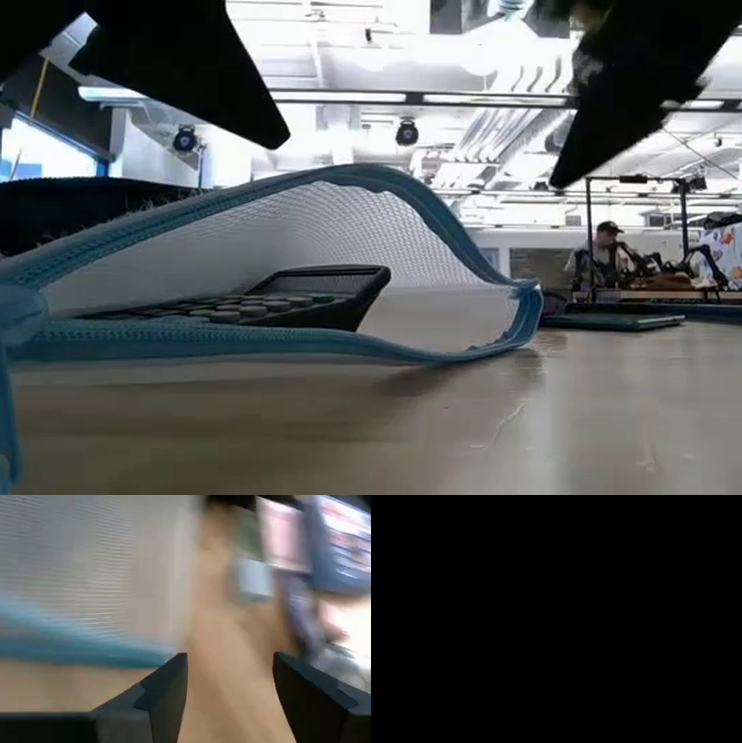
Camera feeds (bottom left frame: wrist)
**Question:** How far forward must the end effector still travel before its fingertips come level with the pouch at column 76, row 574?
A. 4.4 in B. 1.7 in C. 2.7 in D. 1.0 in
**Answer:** A

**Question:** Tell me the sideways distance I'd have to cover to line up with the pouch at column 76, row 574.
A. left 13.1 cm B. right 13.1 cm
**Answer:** A

